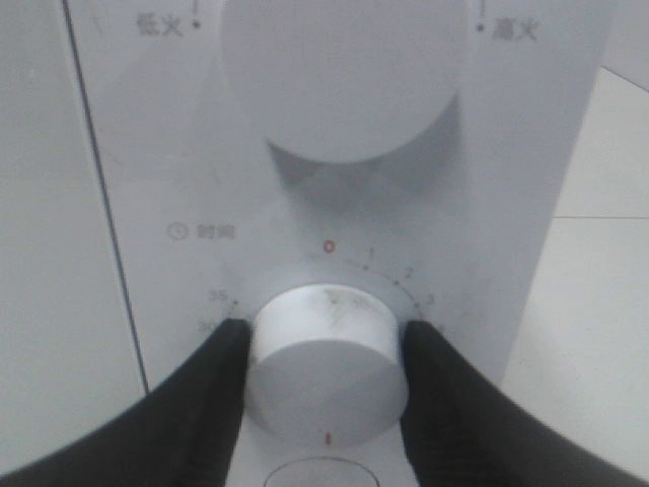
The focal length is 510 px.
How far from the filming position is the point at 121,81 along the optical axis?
0.09m

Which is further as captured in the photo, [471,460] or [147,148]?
[147,148]

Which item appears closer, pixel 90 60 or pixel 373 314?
pixel 90 60

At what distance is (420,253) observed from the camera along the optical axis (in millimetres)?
111

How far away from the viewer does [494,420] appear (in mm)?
79

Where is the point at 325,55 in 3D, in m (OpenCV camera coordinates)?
(0.000, -0.025, 0.074)

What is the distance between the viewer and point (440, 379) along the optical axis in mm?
92

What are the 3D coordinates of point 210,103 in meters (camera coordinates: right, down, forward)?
(-0.021, -0.022, 0.094)

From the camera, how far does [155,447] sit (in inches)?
2.62

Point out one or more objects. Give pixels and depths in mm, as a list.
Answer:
- red zero [328,248]: 110 mm

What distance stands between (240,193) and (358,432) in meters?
0.06

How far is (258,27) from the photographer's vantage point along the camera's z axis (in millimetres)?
72

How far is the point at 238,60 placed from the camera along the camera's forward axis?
7.4 centimetres

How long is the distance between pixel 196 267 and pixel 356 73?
59 millimetres

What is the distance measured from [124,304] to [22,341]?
0.094 ft

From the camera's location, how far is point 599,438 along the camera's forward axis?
0.23 m

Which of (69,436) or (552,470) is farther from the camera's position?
(69,436)

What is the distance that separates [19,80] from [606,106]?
0.70m
